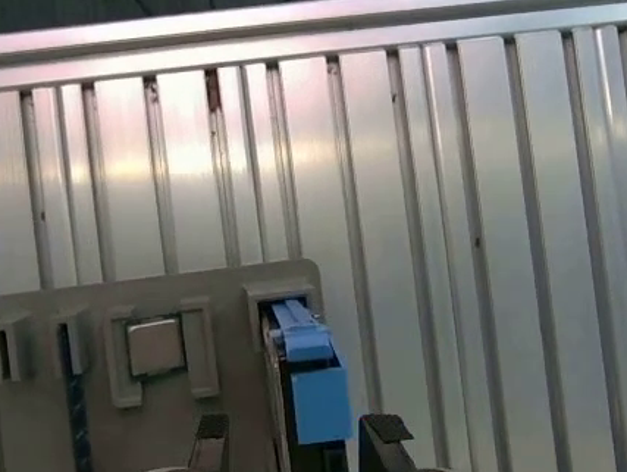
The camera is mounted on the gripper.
- the disk at [307, 377] depth estimate: 0.217 m
- farther target (point [447, 283], point [22, 325]): Point [447, 283]
- measured depth of point [287, 230]: 0.379 m
- the disk at [307, 377] to point [22, 325] straight line: 0.211 m
- 3D distance between point [287, 230] and point [447, 283]: 0.111 m
- real distance point [460, 40] to point [429, 19]: 0.025 m
- est. distance point [28, 122] to point [146, 106]: 0.078 m
